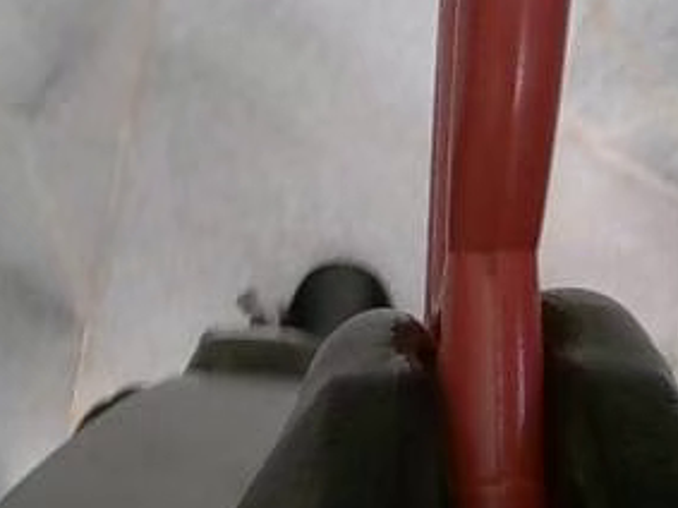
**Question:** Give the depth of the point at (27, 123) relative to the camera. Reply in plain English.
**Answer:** Close to 25 inches.

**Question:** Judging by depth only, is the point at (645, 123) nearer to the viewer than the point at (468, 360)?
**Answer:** no

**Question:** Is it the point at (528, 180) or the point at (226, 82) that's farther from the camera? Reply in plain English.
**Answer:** The more distant is the point at (226, 82).

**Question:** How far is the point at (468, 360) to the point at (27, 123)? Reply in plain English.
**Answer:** About 24 inches, straight-line.

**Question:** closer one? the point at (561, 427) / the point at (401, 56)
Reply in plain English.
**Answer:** That's the point at (561, 427).

